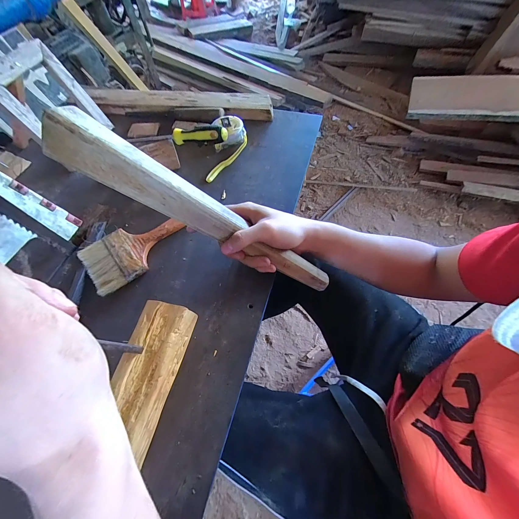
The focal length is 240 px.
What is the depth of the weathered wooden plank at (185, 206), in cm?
28.9
